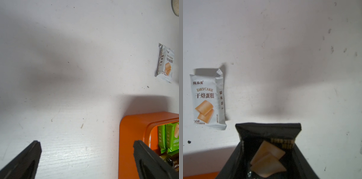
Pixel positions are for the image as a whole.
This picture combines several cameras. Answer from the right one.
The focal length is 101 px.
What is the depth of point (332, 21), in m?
0.14
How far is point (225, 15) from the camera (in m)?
0.15
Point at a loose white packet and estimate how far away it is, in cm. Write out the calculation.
Location: (208, 99)
Edge pixels: (192, 100), (224, 98)
Size in the image = sqrt((224 - 192)^2 + (100 - 98)^2) = 32 px
Real size ≈ 4.7 cm
Distance = focal length * real size / size in the image = 101 * 4.7 / 32 = 14.8 cm
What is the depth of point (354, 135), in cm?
15.3
